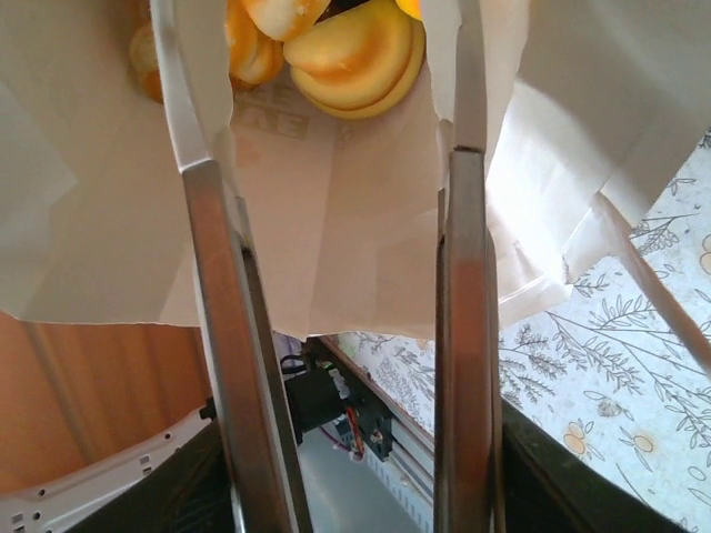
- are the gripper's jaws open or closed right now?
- the gripper is open, with a gap between its two jaws.
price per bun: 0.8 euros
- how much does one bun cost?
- 0.8 euros
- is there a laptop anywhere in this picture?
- no, there isn't
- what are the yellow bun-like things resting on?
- they're resting on the light brown paper.
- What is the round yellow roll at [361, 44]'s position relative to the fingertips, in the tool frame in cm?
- Left 0.1cm, then up 7.5cm, then forward 13.9cm
